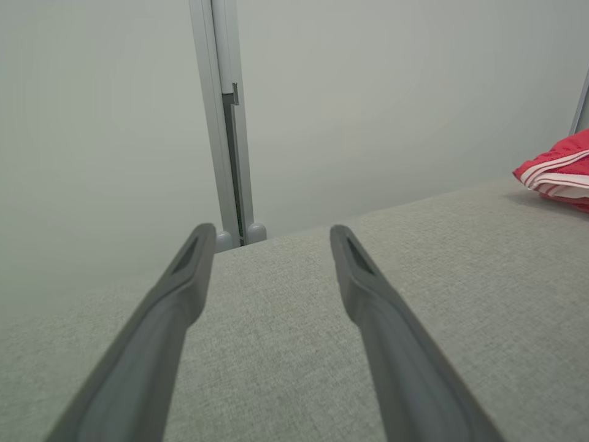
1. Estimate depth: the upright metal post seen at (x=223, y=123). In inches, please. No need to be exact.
~20 inches
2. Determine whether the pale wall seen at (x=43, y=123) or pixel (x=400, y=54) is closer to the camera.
the pale wall seen at (x=43, y=123)
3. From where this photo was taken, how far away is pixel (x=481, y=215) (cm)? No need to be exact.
~32 centimeters
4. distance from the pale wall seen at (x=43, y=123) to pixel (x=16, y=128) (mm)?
~36 millimeters
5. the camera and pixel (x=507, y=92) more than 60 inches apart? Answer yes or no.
no
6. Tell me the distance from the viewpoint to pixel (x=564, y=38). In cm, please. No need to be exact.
~72 centimeters
